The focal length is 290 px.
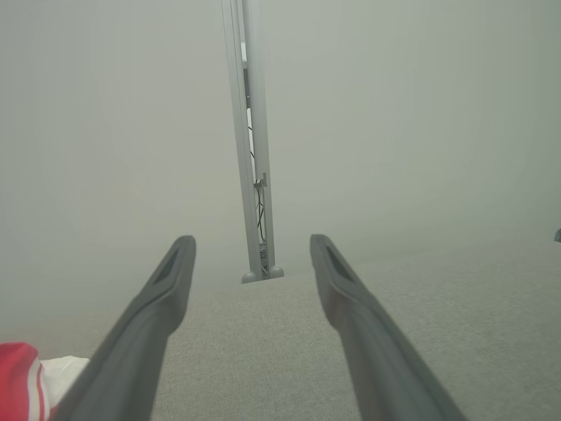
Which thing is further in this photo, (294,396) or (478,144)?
(478,144)

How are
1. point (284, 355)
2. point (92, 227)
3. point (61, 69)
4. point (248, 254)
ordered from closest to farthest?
1. point (284, 355)
2. point (61, 69)
3. point (92, 227)
4. point (248, 254)

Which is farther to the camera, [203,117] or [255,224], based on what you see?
[255,224]

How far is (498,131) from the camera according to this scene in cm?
78.7

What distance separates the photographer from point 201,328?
1.175 feet

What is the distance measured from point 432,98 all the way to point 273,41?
16.28 inches

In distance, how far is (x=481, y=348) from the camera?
11.93 inches

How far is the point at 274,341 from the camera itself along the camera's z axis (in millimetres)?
327

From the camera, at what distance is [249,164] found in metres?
0.671

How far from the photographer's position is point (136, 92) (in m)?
0.558

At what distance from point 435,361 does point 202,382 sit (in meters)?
0.226

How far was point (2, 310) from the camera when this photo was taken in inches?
24.03

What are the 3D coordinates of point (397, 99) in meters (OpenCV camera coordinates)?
(0.281, -0.268, 0.706)

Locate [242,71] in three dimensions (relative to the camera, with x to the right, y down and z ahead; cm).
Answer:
(-8.2, -29.9, 60.6)

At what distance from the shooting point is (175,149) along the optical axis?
24.10 inches

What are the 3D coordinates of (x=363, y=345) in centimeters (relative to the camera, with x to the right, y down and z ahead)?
(1.9, 3.1, 6.8)

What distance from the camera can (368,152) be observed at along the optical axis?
73.2 centimetres

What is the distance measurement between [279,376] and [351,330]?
0.802ft

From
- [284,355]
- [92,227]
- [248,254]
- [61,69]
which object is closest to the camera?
[284,355]

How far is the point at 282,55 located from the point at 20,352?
0.651 meters

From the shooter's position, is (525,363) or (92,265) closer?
(525,363)

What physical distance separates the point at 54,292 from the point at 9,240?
15.3 cm

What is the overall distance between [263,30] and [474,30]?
50.9 centimetres
